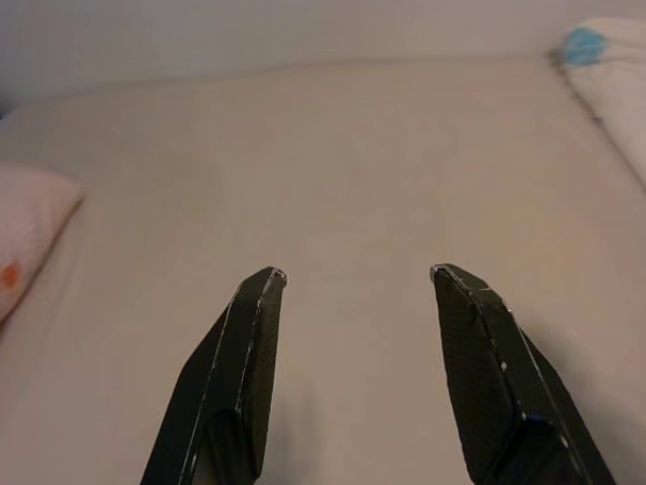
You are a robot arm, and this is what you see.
From the camera's point of view, is the spot at pixel (261,92) more than 160 cm away?
no
Which is closer: the spot at pixel (371,232), the spot at pixel (21,45)?
Comparing the spot at pixel (371,232) with the spot at pixel (21,45), the nearer to the camera is the spot at pixel (371,232).
If I'm looking through this camera, how far away is the spot at pixel (388,109)?
By my estimate, the spot at pixel (388,109) is 76.2 cm from the camera.
Estimate depth: the spot at pixel (586,334).
From the viewpoint of this photo, the spot at pixel (586,334) is 44.7 cm away.
The spot at pixel (371,232) to the spot at pixel (261,92), how far?
Taking depth into account, the spot at pixel (371,232) and the spot at pixel (261,92) are 41.4 cm apart.
how far is it the spot at pixel (641,158) to the spot at pixel (388,109)
The distance from the spot at pixel (641,158) to the spot at pixel (388,109) is 38.6 cm.
